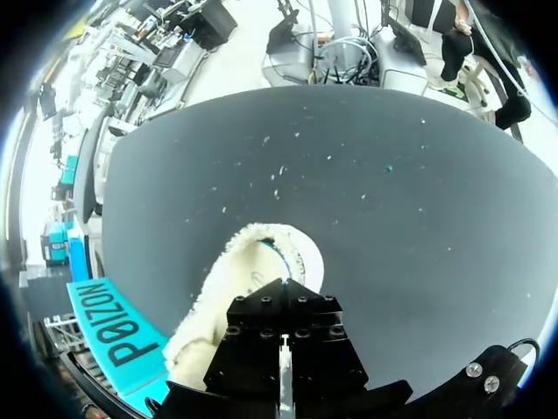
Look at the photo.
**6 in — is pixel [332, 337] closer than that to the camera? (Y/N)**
Y

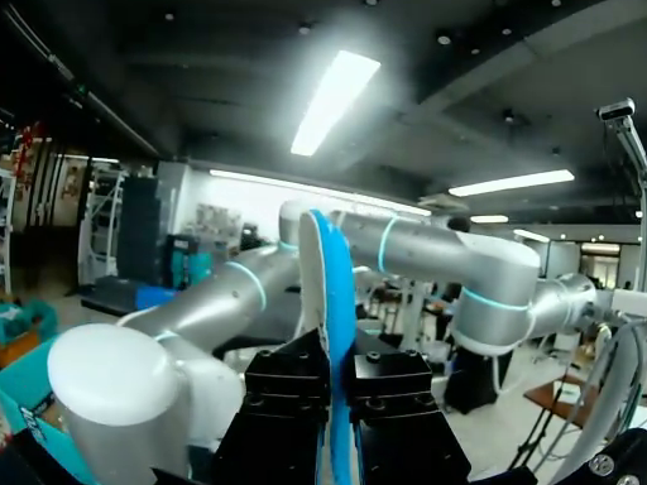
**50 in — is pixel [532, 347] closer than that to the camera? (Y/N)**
N

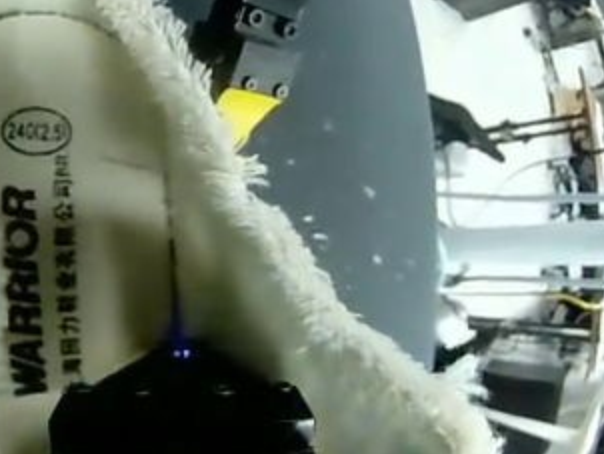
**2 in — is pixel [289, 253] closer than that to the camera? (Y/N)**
N

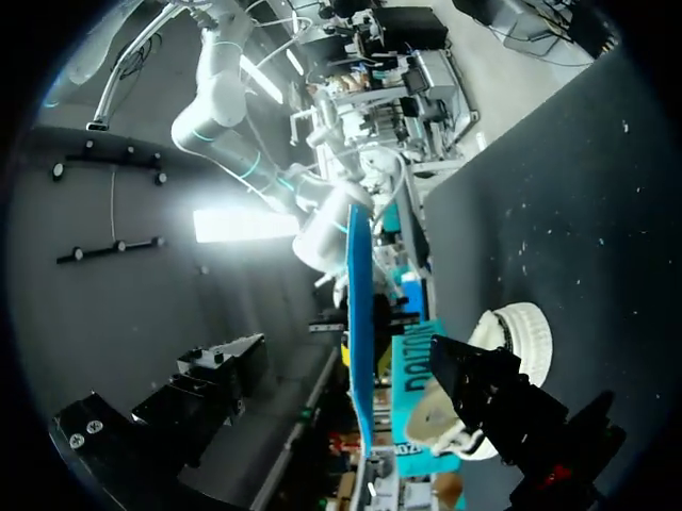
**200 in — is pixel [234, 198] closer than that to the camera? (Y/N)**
Y

